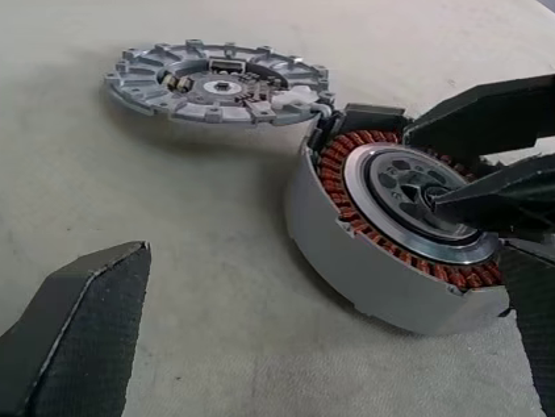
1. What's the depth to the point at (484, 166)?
0.198 m
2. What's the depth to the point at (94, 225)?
0.150 m
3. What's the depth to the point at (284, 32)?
0.290 m
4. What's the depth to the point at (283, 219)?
0.180 m
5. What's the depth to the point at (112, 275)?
0.082 m
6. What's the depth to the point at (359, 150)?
0.185 m
